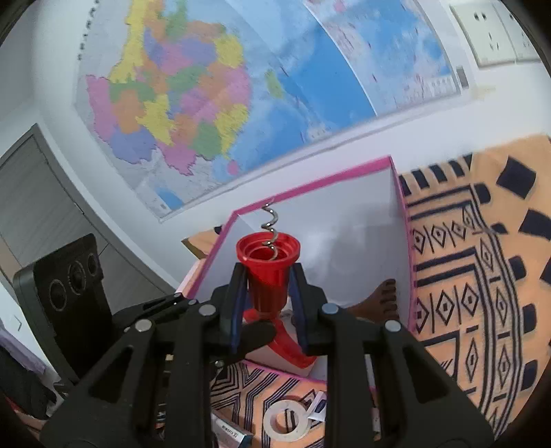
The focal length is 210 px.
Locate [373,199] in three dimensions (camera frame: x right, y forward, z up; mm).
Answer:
(150, 271, 24)

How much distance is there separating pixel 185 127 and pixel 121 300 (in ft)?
4.360

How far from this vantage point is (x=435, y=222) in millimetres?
226

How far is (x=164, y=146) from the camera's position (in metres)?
0.439

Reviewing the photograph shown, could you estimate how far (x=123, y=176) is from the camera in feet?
2.128

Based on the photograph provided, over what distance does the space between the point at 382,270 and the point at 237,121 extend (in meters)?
0.314

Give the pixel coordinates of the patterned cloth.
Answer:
[482,275]

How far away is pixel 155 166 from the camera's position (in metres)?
0.513

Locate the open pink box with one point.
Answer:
[401, 220]

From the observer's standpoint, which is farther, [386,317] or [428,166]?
[428,166]

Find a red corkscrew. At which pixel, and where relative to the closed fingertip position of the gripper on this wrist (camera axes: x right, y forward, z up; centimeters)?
(268, 265), offset (-0.1, -1.9, 1.0)

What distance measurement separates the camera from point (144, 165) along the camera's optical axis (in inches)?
21.10

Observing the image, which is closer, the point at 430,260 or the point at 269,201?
the point at 430,260

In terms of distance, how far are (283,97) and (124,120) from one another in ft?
1.455

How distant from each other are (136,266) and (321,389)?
146.9cm

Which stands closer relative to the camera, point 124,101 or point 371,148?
point 371,148

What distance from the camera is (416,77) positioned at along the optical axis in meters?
0.166

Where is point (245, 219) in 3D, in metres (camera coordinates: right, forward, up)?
(-0.041, 0.405, -0.005)

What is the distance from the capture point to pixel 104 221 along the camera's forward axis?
1140 millimetres

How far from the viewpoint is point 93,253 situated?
0.119m
